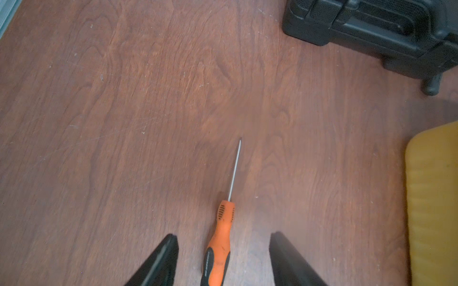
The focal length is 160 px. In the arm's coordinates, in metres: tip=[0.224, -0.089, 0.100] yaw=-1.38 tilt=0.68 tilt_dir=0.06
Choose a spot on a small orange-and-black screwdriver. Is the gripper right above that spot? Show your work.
Small orange-and-black screwdriver: at (225, 213)
Spot straight below the gripper: (218, 212)
Gap right in the image ≈ 0.007 m
Gap up in the image ≈ 0.000 m
Image right, in the arm's axes = (cos(yaw), sin(yaw)) = (cos(-1.38), sin(-1.38)) = (0.190, -0.982)
Image up, in the arm's axes = (-sin(yaw), cos(yaw)) = (0.982, 0.190)
Move = gap right · image right + gap up · image up = 0.007 · (0.190, -0.982) + 0.000 · (0.982, 0.190) = (0.001, -0.007) m
Target = tip + move = (0.224, -0.089) + (0.001, -0.007) = (0.225, -0.096) m
Length of the move = √(0.001² + (-0.007)²) = 0.007 m
Lined up (within 0.02 m)? 0.007 < 0.02, so yes
